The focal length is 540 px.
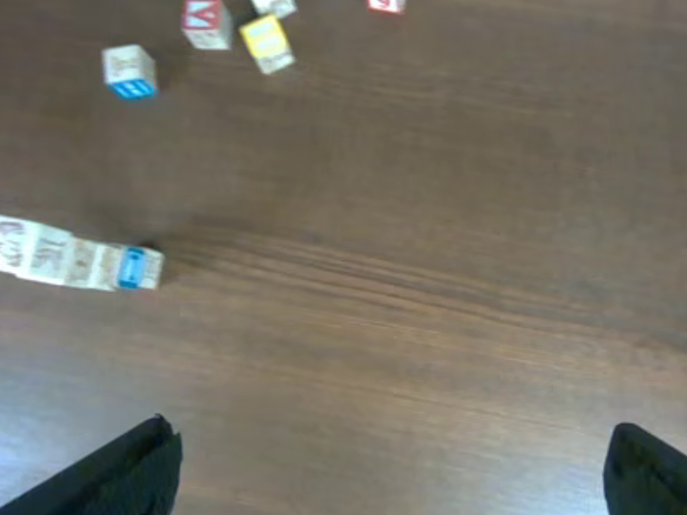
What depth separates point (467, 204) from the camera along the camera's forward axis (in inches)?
17.32

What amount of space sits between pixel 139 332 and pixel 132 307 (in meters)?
0.022

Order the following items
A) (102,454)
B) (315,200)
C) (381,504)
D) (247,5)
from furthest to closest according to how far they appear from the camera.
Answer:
(247,5) > (315,200) > (381,504) > (102,454)

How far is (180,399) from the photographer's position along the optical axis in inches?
17.57

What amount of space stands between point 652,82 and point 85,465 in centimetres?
50.0

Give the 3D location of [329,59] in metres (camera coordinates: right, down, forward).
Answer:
(-0.011, -0.174, 0.473)

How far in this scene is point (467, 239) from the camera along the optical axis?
17.16 inches

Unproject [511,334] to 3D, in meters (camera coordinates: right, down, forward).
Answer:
(0.134, 0.061, 0.421)

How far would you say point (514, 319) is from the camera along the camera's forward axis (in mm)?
422

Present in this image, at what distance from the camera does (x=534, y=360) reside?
41.6 centimetres

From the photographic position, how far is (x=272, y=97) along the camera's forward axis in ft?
1.555

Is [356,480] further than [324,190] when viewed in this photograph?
No

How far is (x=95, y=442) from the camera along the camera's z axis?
0.450 metres

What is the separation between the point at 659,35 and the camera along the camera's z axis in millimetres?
442

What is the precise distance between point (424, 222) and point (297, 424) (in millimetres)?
190

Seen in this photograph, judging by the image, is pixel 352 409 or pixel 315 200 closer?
pixel 352 409

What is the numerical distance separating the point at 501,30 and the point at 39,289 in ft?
1.482

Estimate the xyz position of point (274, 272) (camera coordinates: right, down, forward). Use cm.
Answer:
(-5.5, 1.2, 45.2)

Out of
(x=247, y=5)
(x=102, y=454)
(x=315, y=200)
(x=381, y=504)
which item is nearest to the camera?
(x=102, y=454)

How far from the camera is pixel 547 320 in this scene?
0.419m

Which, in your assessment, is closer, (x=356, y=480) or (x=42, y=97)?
(x=356, y=480)

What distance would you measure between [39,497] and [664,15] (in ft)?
1.792

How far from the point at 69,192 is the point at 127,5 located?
0.179 meters
